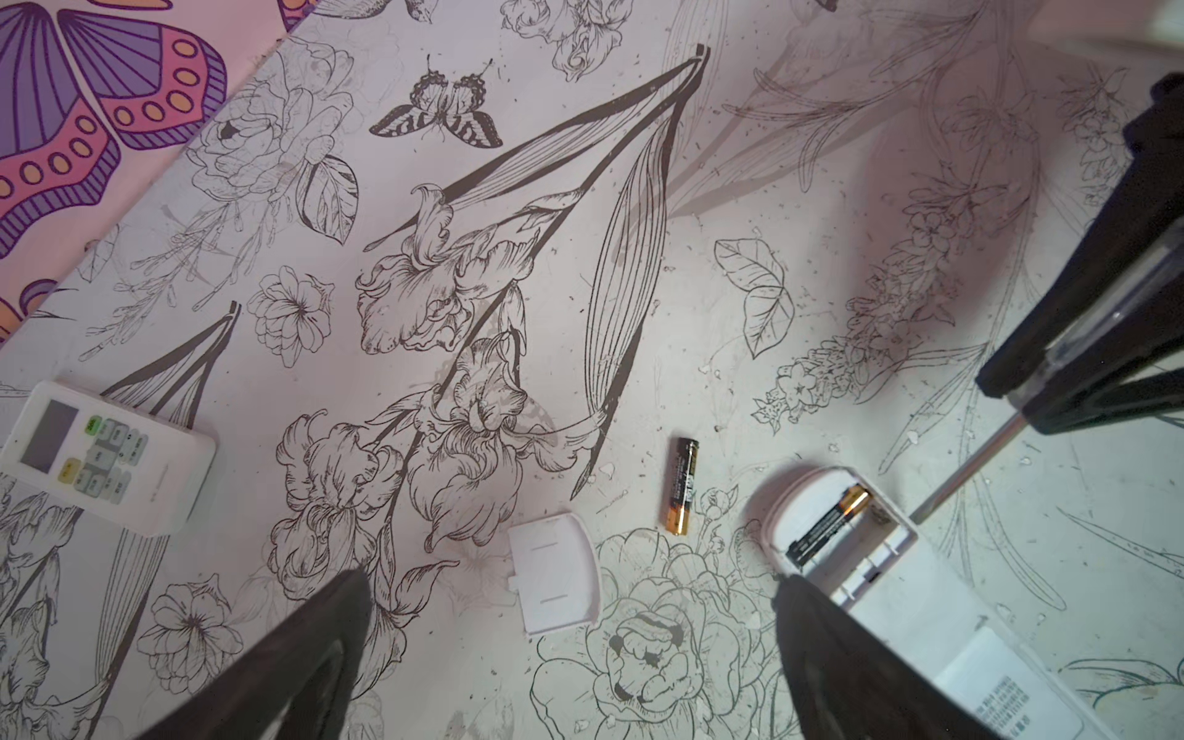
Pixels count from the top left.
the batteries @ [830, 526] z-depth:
19.3 cm.
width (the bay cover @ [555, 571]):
4.5 cm.
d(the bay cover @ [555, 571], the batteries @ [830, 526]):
13.1 cm.
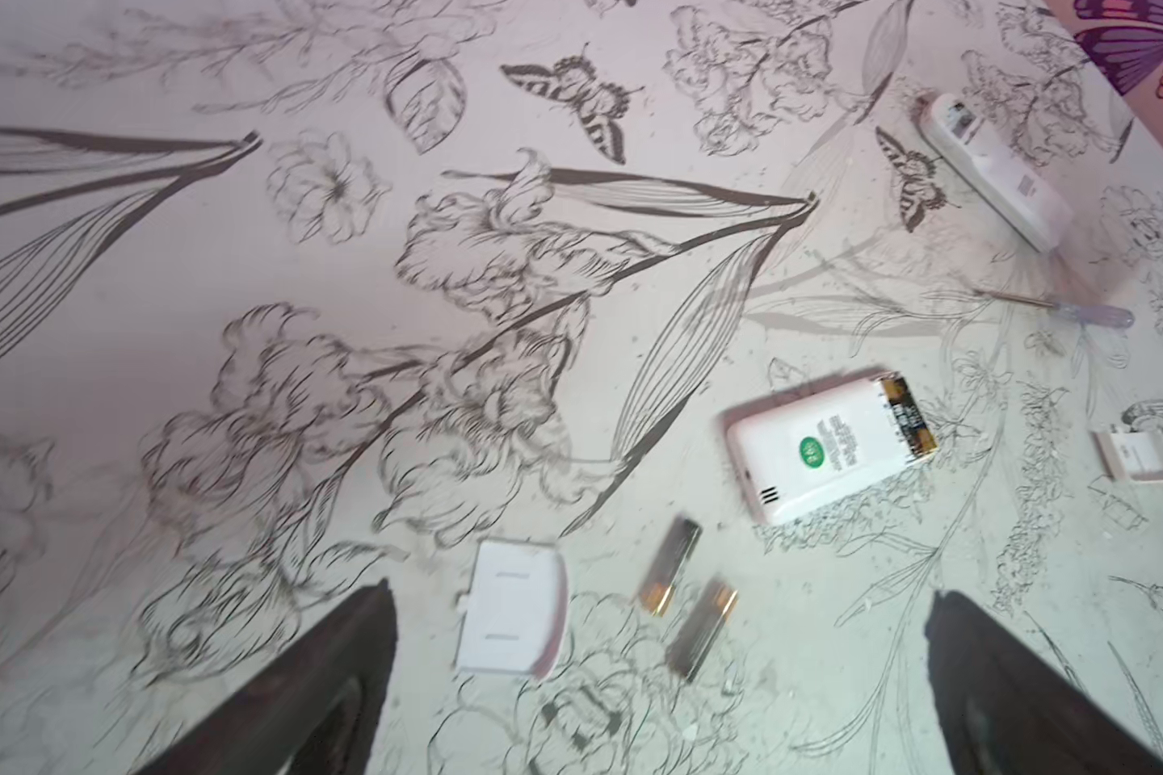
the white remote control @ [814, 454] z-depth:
29.5 cm.
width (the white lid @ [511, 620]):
4.4 cm.
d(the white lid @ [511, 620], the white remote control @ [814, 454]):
16.8 cm.
